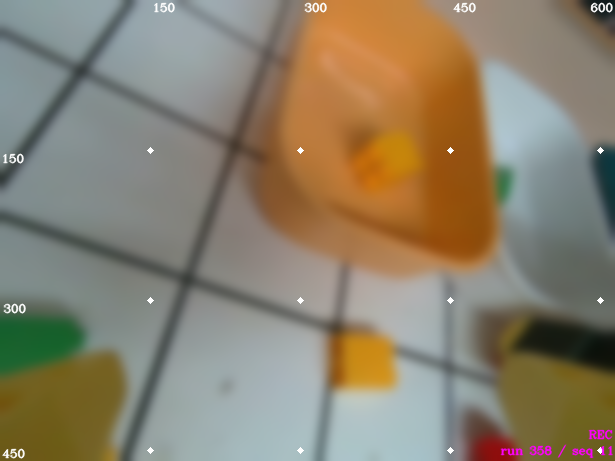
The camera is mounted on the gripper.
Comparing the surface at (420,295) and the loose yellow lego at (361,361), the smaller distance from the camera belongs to the loose yellow lego at (361,361).
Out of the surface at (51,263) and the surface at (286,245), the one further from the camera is the surface at (286,245).
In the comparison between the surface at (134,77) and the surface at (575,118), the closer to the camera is the surface at (134,77).
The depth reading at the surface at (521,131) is 0.423 meters.
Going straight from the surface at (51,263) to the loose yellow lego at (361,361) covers 0.174 meters.
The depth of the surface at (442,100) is 0.351 meters.
